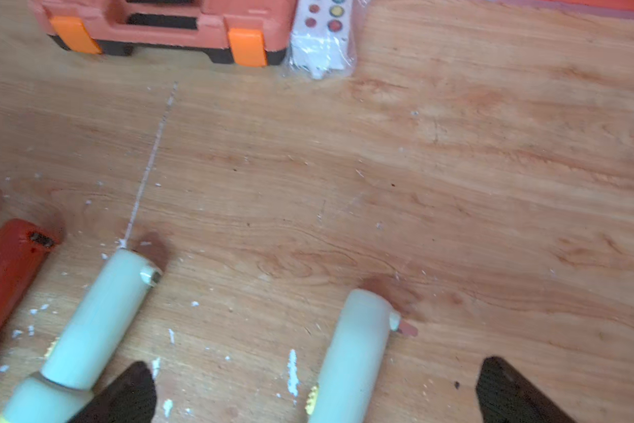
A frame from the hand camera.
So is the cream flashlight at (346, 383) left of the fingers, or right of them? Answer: right
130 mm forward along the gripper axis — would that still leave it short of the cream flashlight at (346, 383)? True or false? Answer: false
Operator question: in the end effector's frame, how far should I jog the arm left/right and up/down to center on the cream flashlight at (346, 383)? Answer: right by 18 mm, then down by 117 mm
